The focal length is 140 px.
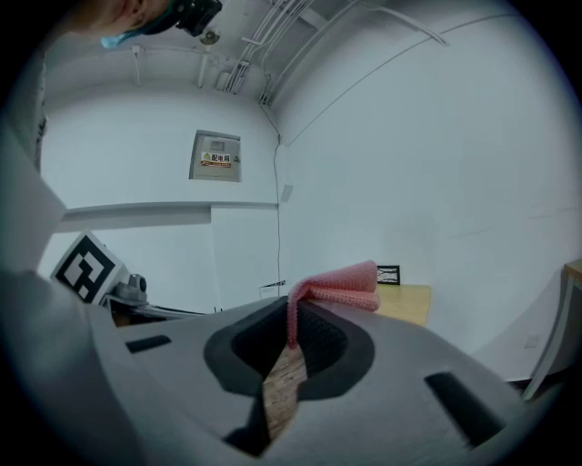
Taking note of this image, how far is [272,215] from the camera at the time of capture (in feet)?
4.510

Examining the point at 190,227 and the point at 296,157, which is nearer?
the point at 190,227

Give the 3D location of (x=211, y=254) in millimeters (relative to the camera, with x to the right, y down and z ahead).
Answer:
(-693, 214, 1071)

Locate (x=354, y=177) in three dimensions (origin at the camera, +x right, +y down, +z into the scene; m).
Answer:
(0.406, -0.343, 0.816)

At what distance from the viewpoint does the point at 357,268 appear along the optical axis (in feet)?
0.346

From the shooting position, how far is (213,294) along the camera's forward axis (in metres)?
1.014

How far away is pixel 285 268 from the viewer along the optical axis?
1.367 m

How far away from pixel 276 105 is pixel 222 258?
2005 mm

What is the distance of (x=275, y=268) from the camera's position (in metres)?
1.299

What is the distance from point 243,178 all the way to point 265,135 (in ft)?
2.281

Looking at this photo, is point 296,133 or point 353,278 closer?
point 353,278

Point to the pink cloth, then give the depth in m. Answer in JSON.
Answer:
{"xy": [341, 280], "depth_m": 0.102}

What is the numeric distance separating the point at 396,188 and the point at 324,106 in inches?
37.21

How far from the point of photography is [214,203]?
1055 mm

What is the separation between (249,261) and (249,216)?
417 mm

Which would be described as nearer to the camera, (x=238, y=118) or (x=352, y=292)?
(x=352, y=292)

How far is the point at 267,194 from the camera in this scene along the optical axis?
51.92 inches

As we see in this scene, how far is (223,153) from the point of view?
1152mm
